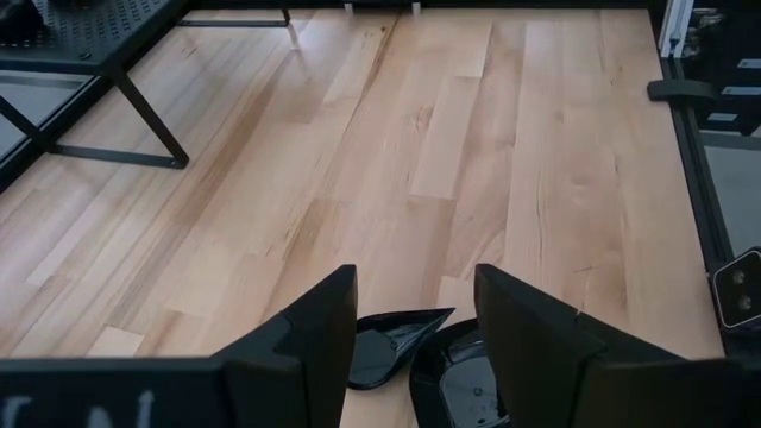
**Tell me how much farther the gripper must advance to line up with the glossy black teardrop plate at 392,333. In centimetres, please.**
Looks like 14.4cm.

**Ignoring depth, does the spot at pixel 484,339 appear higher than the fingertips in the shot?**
No.

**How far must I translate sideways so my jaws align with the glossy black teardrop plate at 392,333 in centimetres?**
About 0.4cm left.

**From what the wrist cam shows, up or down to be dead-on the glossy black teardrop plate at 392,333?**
Down in the wrist-cam view.

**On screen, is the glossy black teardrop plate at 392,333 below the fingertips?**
Yes.

